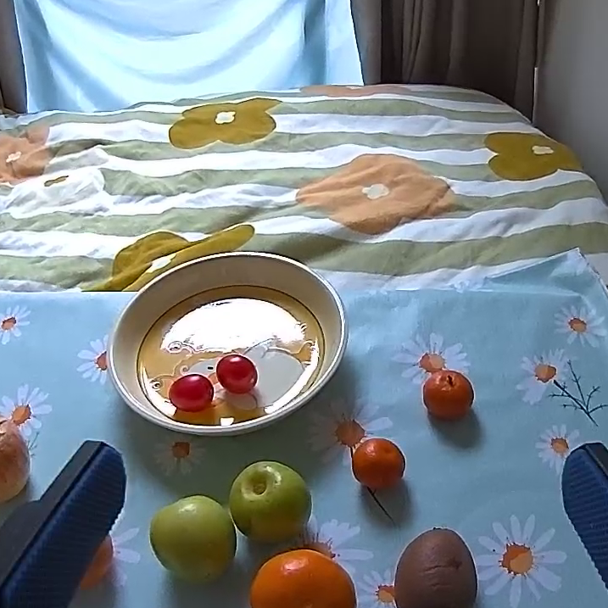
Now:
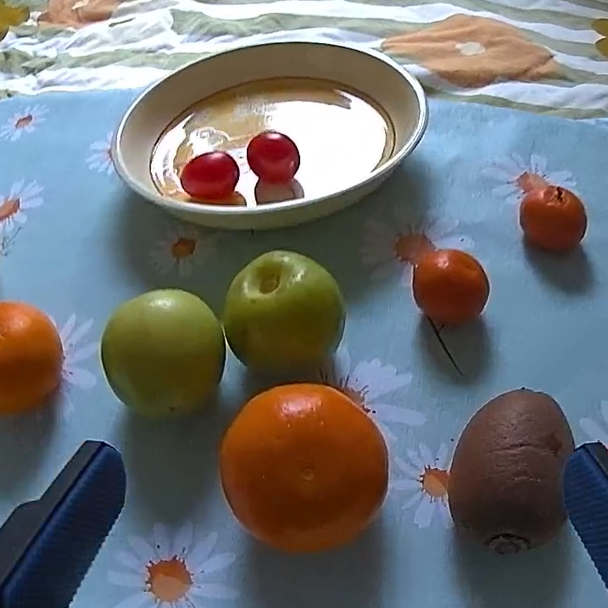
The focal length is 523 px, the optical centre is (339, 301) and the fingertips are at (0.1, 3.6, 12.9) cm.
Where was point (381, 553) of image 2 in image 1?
out of view
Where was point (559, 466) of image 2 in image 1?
[460, 575]
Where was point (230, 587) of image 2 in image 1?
out of view
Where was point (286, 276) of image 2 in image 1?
[270, 481]
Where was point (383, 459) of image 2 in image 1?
[351, 587]
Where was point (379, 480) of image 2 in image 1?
[350, 601]
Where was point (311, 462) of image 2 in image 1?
[308, 598]
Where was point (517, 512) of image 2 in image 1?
[438, 607]
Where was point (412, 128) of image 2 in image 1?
[337, 336]
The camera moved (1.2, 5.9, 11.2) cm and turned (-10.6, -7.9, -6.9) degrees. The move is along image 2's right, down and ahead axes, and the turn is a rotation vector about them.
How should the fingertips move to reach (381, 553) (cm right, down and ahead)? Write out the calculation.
Match in image 1: out of view, so can't triangulate
Depth ≈ 18.5 cm
Right of the camera ≈ 1.6 cm
Down from the camera ≈ 9.8 cm
Offset = (right, down, depth) - fingertips = (1.6, 9.8, 18.5) - (0.1, 3.6, 12.9) = (1.5, 6.2, 5.6) cm
Between the fingers? no
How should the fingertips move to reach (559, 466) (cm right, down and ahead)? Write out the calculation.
Match in image 1: (460, 575)
Lens distortion: too large to triangulate
Depth ≈ 16.9 cm
Right of the camera ≈ 7.9 cm
Down from the camera ≈ 5.9 cm
Offset = (right, down, depth) - fingertips = (7.9, 5.9, 16.9) - (0.1, 3.6, 12.9) = (7.8, 2.3, 4.0) cm
Between the fingers? no
